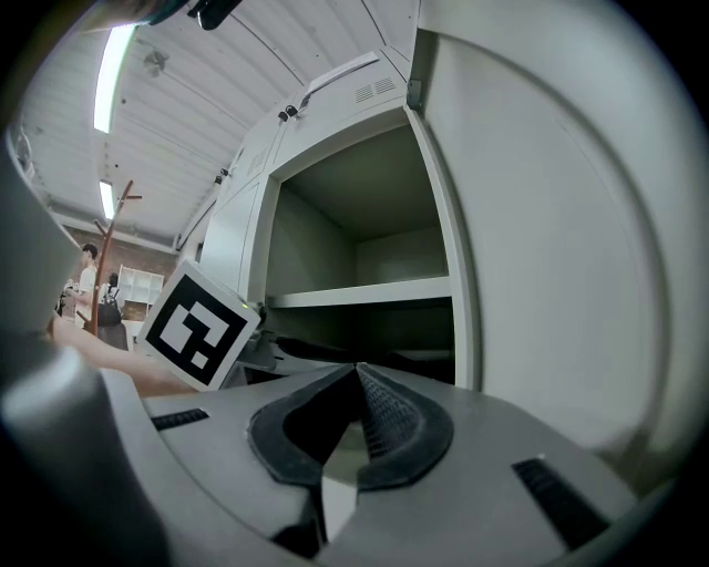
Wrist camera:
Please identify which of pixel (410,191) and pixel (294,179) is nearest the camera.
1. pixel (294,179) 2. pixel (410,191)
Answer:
1. pixel (294,179)
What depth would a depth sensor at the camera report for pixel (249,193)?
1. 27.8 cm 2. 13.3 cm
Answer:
1. 27.8 cm
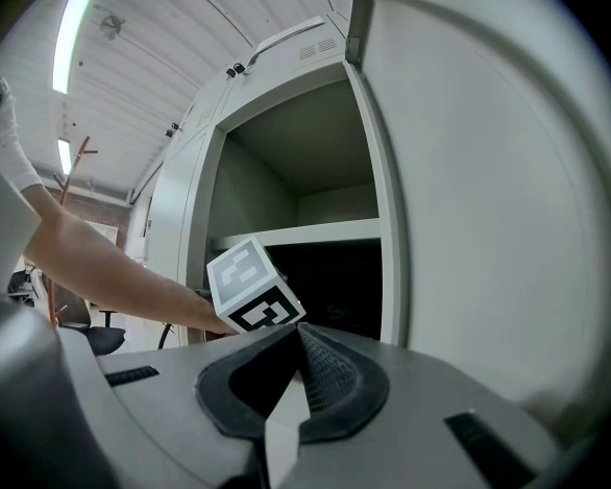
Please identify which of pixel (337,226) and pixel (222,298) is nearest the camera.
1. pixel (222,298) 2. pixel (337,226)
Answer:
1. pixel (222,298)
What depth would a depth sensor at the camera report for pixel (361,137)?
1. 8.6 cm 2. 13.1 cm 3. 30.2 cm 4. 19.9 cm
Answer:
3. 30.2 cm
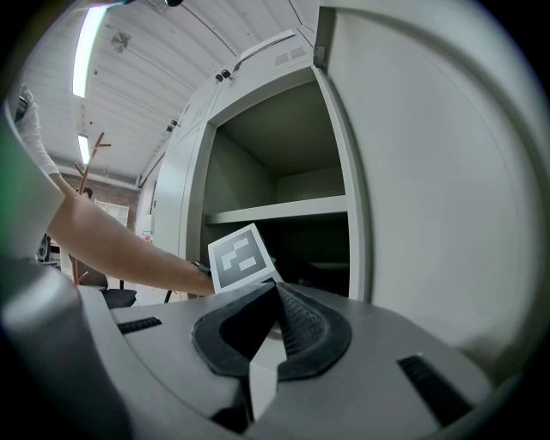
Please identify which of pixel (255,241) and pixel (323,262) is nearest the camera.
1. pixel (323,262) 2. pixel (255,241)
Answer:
2. pixel (255,241)
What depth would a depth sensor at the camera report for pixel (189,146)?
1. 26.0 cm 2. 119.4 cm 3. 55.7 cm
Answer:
1. 26.0 cm
